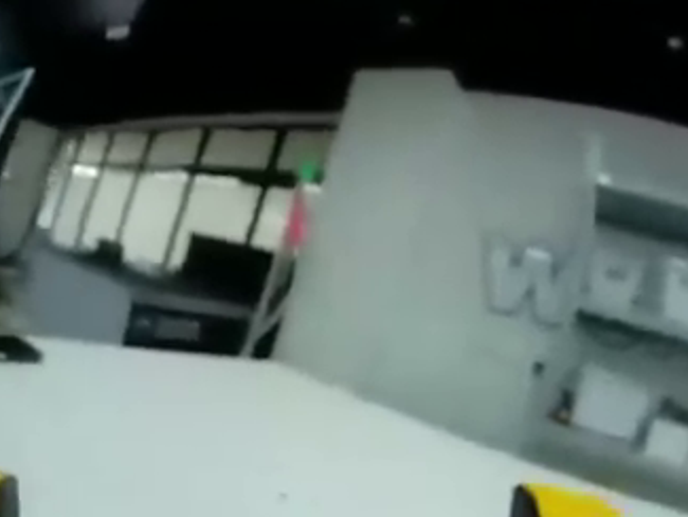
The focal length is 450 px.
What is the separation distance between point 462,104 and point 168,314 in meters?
2.241

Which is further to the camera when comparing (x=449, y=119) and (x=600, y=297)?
(x=449, y=119)

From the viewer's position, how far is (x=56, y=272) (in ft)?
7.180

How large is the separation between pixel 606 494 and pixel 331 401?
616 mm

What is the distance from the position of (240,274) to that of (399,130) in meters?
1.549

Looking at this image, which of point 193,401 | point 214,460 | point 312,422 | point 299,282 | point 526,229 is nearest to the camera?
point 214,460

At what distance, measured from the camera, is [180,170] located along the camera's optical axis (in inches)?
174.69

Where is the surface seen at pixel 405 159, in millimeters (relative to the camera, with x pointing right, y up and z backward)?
(408, 627, -2836)

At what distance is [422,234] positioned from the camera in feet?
8.932

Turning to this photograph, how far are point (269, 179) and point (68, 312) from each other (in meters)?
2.312

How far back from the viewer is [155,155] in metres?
4.644

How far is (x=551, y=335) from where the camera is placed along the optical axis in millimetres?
2308

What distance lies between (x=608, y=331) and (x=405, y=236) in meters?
1.354

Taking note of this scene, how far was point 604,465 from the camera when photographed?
1785 millimetres

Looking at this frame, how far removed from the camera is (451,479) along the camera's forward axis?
59.7 cm

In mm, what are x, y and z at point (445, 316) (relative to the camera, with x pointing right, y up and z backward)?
(599, -330, -2569)

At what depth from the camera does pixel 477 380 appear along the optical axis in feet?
7.911

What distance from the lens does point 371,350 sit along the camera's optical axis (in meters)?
2.661

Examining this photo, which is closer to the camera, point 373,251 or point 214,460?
point 214,460

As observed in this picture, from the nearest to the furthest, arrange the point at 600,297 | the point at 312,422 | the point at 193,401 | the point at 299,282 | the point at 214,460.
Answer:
the point at 214,460 < the point at 193,401 < the point at 312,422 < the point at 600,297 < the point at 299,282

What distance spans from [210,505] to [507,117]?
2855 mm

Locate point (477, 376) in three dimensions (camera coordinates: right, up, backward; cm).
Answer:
(77.4, -64.4, -241.6)

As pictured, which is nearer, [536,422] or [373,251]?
[536,422]
